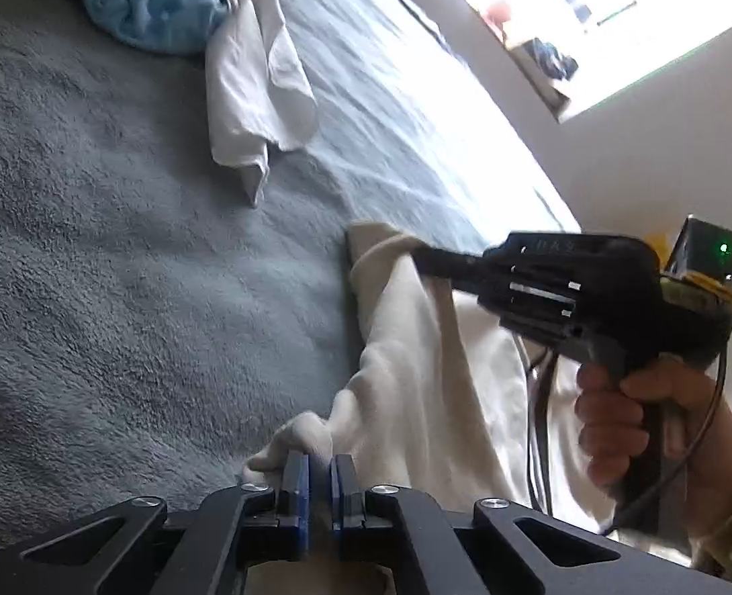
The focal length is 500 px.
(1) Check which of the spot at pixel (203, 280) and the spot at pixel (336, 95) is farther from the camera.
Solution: the spot at pixel (336, 95)
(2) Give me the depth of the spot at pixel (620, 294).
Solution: ~24.8 centimetres
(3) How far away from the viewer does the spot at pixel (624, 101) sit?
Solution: ~187.7 centimetres
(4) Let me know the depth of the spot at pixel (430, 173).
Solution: ~54.3 centimetres
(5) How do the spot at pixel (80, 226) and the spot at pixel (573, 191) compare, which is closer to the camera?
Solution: the spot at pixel (80, 226)
